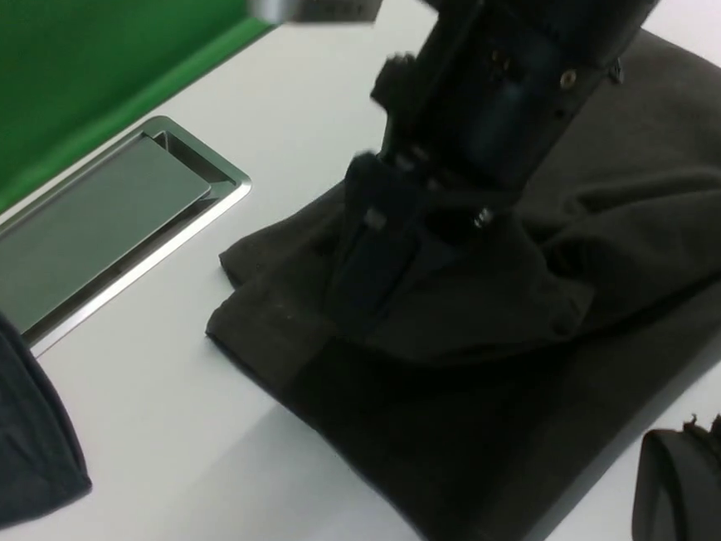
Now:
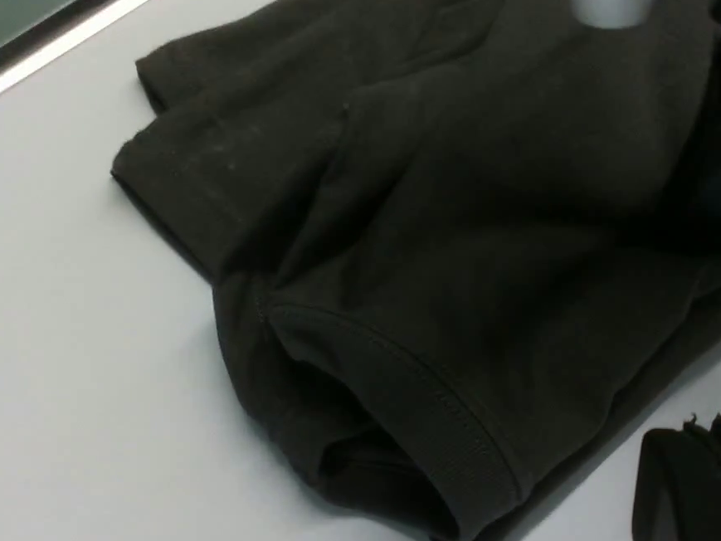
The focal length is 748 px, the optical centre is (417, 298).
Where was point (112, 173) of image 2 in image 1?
[206, 333]
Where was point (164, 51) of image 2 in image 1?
[238, 244]
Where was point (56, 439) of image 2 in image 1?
[178, 527]
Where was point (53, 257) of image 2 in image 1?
[168, 397]
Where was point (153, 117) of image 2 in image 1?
[233, 290]
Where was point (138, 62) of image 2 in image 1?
[221, 255]
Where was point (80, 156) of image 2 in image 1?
[183, 324]
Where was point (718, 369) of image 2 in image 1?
[663, 421]
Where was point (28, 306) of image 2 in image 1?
[153, 434]
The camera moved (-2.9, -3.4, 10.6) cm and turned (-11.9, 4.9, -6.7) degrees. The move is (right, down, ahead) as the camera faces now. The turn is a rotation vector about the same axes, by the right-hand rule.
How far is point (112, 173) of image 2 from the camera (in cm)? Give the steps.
Same point in image 1: (206, 333)
Lens distortion: small
Corrected for the turn = (206, 333) rotated by (11.9, -4.9, 6.7) degrees = (138, 145)
Parallax in y = 145 - 173 = -28 px
Pixels from centre = 145 - 298 = -153 px
Depth = (focal length × move down - pixels from centre × move ahead) / parallax = (748 × (-3.4) - (-153) × 10.6) / (-28) = (-2543.2 - (-1621.8)) / (-28) = -921.4 / (-28) = 32.9 cm
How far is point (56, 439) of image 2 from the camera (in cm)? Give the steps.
Same point in image 1: (178, 527)
Lens distortion: small
Corrected for the turn = (178, 527) rotated by (11.9, -4.9, 6.7) degrees = (99, 337)
Parallax in y = 337 - 439 = -102 px
Pixels from centre = 337 - 298 = 39 px
Depth = (focal length × move down - pixels from centre × move ahead) / parallax = (748 × (-3.4) - 39 × 10.6) / (-102) = (-2543.2 - 413.4) / (-102) = -2956.6 / (-102) = 29.0 cm
